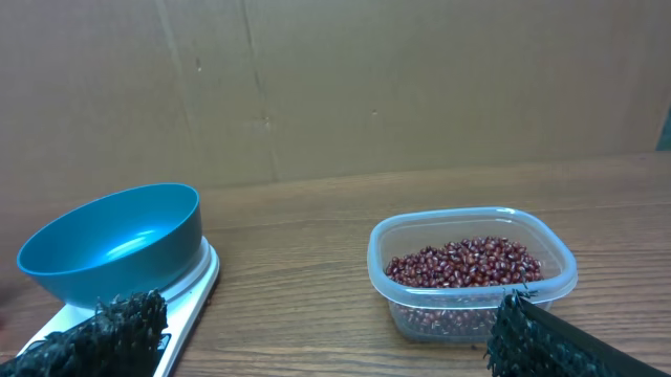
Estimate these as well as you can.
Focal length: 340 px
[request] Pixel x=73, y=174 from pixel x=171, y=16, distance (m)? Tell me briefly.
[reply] roughly 0.388 meters
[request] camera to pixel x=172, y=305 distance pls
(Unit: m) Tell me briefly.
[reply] 0.340 meters from the camera.
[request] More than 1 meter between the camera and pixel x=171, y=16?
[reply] no
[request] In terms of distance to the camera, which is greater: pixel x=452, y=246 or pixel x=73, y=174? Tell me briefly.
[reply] That's pixel x=73, y=174.
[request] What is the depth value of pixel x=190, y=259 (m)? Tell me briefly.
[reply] About 0.354 meters from the camera.
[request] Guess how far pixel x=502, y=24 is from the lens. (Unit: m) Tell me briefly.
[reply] I'd estimate 0.512 meters.
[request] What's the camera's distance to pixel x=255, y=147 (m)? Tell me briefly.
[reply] Maybe 0.629 meters.
